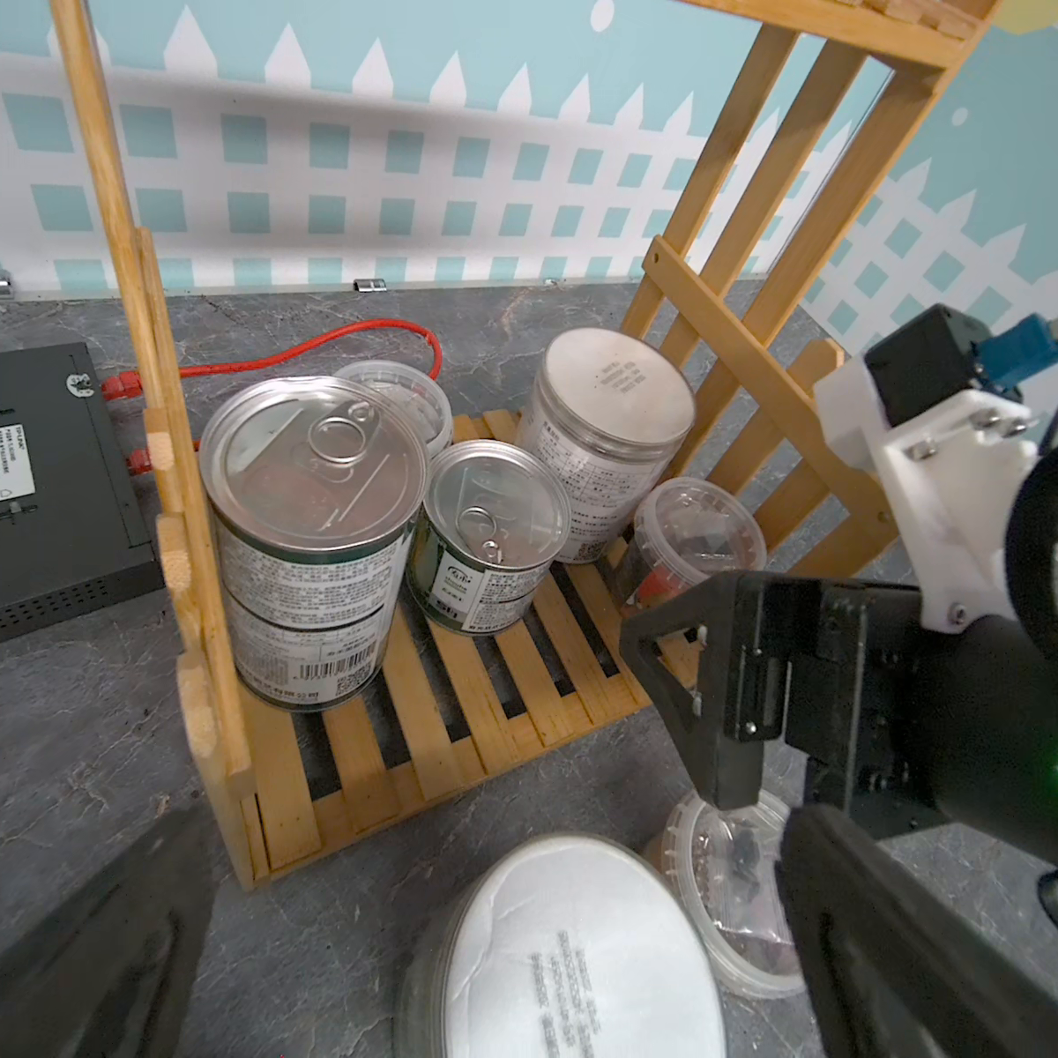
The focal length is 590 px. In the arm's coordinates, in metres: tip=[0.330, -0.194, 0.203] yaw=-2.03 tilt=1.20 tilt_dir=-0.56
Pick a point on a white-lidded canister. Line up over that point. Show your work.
White-lidded canister: at (561, 964)
Spot straight below the gripper: (375, 977)
Error right in the image ≈ 0.043 m
Error up in the image ≈ -0.004 m
Image right, in the arm's axes = (cos(yaw), sin(yaw)) = (cos(-2.03), sin(-2.03)) = (-0.443, -0.896)
Image up, in the arm's axes = (-sin(yaw), cos(yaw)) = (0.896, -0.443)
Move = error right × image right + error up × image up = 0.043 × (-0.443, -0.896) + (-0.004) × (0.896, -0.443) = (-0.023, -0.037) m
Target = tip + move = (0.330, -0.194) + (-0.023, -0.037) = (0.307, -0.231) m
Length of the move = √((-0.023)² + (-0.037)²) = 0.044 m
Lined up to begin with (within 0.02 m)? 0.044 ≥ 0.02, so no
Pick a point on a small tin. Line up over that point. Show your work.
Small tin: at (495, 504)
Spot straight below the gripper: (375, 977)
Error right in the image ≈ 0.029 m
Error up in the image ≈ 0.169 m
Image right, in the arm's axes = (cos(yaw), sin(yaw)) = (cos(-2.03), sin(-2.03)) = (-0.443, -0.896)
Image up, in the arm's axes = (-sin(yaw), cos(yaw)) = (0.896, -0.443)
Move = error right × image right + error up × image up = 0.029 × (-0.443, -0.896) + 0.169 × (0.896, -0.443) = (0.139, -0.101) m
Target = tip + move = (0.330, -0.194) + (0.139, -0.101) = (0.469, -0.295) m
Length of the move = √(0.139² + (-0.101)²) = 0.172 m
Lined up to begin with (within 0.02 m)? 0.172 ≥ 0.02, so no
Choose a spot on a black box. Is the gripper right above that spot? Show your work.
Black box: at (14, 538)
Spot straight below the gripper: (375, 977)
Error right in the image ≈ -0.188 m
Error up in the image ≈ 0.147 m
Image right, in the arm's axes = (cos(yaw), sin(yaw)) = (cos(-2.03), sin(-2.03)) = (-0.443, -0.896)
Image up, in the arm's axes = (-sin(yaw), cos(yaw)) = (0.896, -0.443)
Move = error right × image right + error up × image up = -0.188 × (-0.443, -0.896) + 0.147 × (0.896, -0.443) = (0.215, 0.103) m
Target = tip + move = (0.330, -0.194) + (0.215, 0.103) = (0.545, -0.091) m
Length of the move = √(0.215² + 0.103²) = 0.238 m
Lined up (within 0.02 m)? 0.238 ≥ 0.02, so no
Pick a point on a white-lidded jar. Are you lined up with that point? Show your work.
White-lidded jar: at (607, 416)
Spot straight below the gripper: (375, 977)
Error right in the image ≈ 0.075 m
Error up in the image ≈ 0.196 m
Image right, in the arm's axes = (cos(yaw), sin(yaw)) = (cos(-2.03), sin(-2.03)) = (-0.443, -0.896)
Image up, in the arm's axes = (-sin(yaw), cos(yaw)) = (0.896, -0.443)
Move = error right × image right + error up × image up = 0.075 × (-0.443, -0.896) + 0.196 × (0.896, -0.443) = (0.142, -0.154) m
Target = tip + move = (0.330, -0.194) + (0.142, -0.154) = (0.472, -0.348) m
Length of the move = √(0.142² + (-0.154)²) = 0.209 m
Lined up (within 0.02 m)? 0.209 ≥ 0.02, so no
